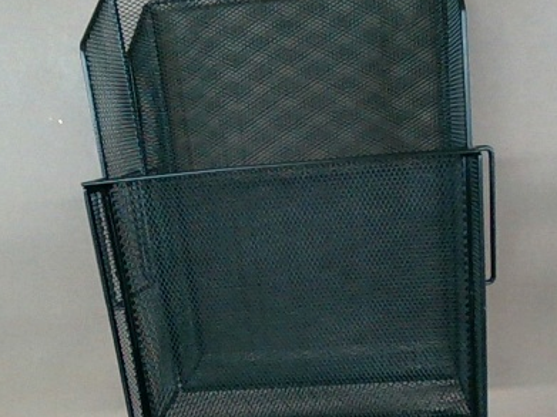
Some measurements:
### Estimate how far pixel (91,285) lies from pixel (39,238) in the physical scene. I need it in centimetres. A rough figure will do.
7

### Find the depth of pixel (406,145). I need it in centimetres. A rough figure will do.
47

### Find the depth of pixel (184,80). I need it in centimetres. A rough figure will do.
49

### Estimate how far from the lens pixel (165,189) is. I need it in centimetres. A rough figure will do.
48

